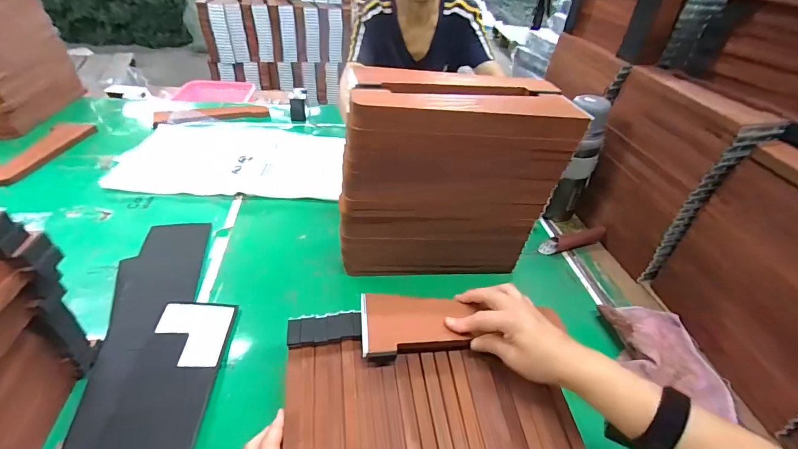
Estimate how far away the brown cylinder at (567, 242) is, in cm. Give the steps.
Edge pixels: (537, 249), (606, 231)
Physical size ≈ 14.0 cm
Size in pixels = √((606 − 537)² + (249 − 231)²) = 71 px
Focal length ≈ 350 px
Distance = focal length × physical size / size in pixels = 350 × 14.0 / 71 = 69.0 cm
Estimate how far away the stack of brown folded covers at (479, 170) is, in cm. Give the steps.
Edge pixels: (345, 122), (590, 122)
Physical size ≈ 37.9 cm
Size in pixels = 590 − 345 = 245 px
Distance = focal length × physical size / size in pixels = 350 × 37.9 / 245 = 54.1 cm
